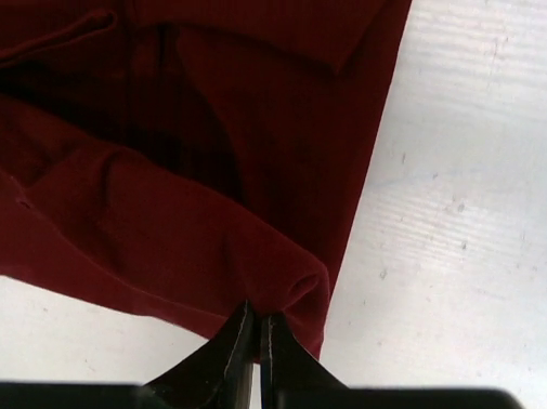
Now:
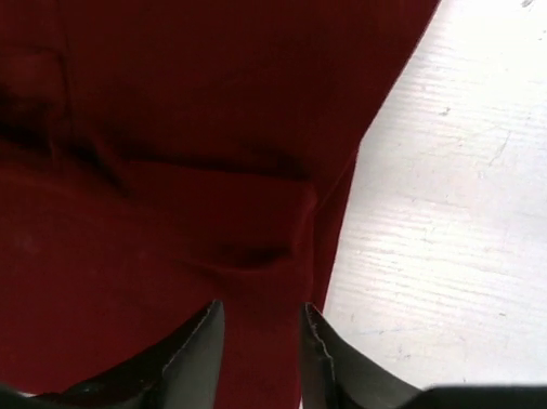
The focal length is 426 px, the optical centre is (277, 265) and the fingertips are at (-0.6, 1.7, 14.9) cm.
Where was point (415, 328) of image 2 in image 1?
[473, 170]
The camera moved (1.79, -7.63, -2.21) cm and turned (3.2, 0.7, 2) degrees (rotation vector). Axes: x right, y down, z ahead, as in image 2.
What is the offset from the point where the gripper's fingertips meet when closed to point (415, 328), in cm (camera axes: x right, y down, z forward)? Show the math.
Same point in image 1: (473, 170)
Lens distortion: small
With the camera's turn undone = (473, 170) rotated by (-3.2, -0.7, -2) degrees = (462, 189)
Parallax in y = 189 - 328 = -139 px
Pixels from centre = 189 - 265 = -76 px
Depth = (focal length × move down - pixels from centre × move ahead) / parallax = (426 × (-7.63) - (-76) × (-2.21)) / (-139) = (-3250.38 - 167.96) / (-139) = -3418.34 / (-139) = 24.6 cm
Right of the camera = (x - centre x) × depth / focal length = (415 - 277) × 24.6 / 426 = 8.0 cm
Down from the camera = (y - centre y) × depth / focal length = (328 - 265) × 24.6 / 426 = 3.6 cm
From the fingertips = (right, down, depth) - fingertips = (8.0, 3.6, 24.6) - (-0.6, 1.7, 14.9) = (8.6, 1.9, 9.7) cm
Would the fingertips close on that exact spot? no
